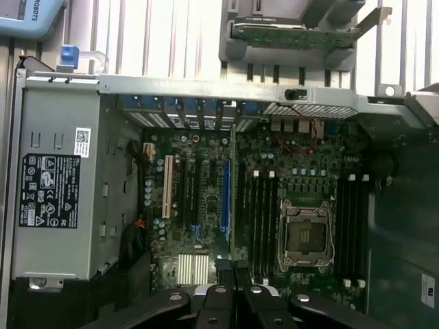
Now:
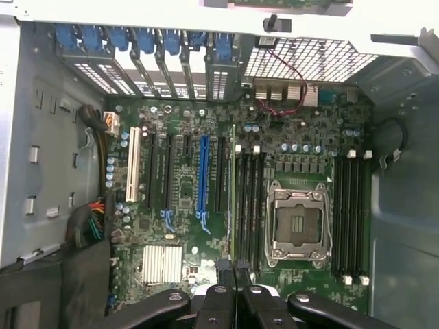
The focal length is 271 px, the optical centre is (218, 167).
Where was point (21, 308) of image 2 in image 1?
[100, 309]
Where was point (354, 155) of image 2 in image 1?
[353, 179]
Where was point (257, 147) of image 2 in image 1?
[272, 172]
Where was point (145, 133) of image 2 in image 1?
[177, 160]
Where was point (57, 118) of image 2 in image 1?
[116, 157]
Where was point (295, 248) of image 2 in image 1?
[304, 256]
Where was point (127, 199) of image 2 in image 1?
[164, 216]
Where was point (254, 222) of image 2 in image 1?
[269, 234]
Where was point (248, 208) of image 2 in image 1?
[264, 223]
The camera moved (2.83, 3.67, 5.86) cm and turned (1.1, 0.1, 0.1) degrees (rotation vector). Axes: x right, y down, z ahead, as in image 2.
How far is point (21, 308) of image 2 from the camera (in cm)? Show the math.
Same point in image 1: (100, 309)
Lens distortion: small
With the camera's turn undone = (100, 309) rotated by (-1.1, -0.1, -0.1) degrees = (98, 316)
Shift in x = 98 - 21 = 77 px
Pixels from centre = 98 - 218 = -120 px
Depth = (focal length * move right - pixels from centre * move ahead) / shift = (271 * 2.83 - (-120) * 5.86) / 77 = (766.93 - (-703.2)) / 77 = 1470.13 / 77 = 19.1 cm
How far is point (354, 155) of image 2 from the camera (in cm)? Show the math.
Same point in image 1: (353, 179)
Lens distortion: small
With the camera's turn undone = (353, 179) rotated by (-1.1, -0.1, -0.1) degrees = (353, 184)
Shift in y = 184 - 155 = 29 px
Pixels from centre = 184 - 167 = 17 px
Depth = (focal length * move down - pixels from centre * move ahead) / shift = (271 * 3.67 - 17 * 5.86) / 29 = (994.57 - 99.62) / 29 = 894.95 / 29 = 30.9 cm
